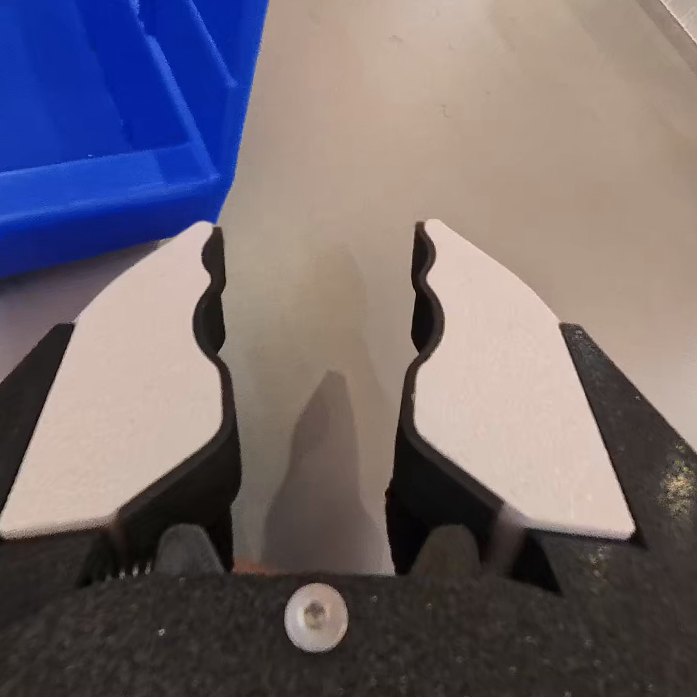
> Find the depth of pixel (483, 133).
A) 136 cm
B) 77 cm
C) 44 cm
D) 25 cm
D) 25 cm
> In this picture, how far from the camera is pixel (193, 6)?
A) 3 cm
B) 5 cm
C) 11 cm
C) 11 cm
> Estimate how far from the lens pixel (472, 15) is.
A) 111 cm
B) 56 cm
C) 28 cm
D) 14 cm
C) 28 cm
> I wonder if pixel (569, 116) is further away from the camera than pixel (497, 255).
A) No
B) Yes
B) Yes
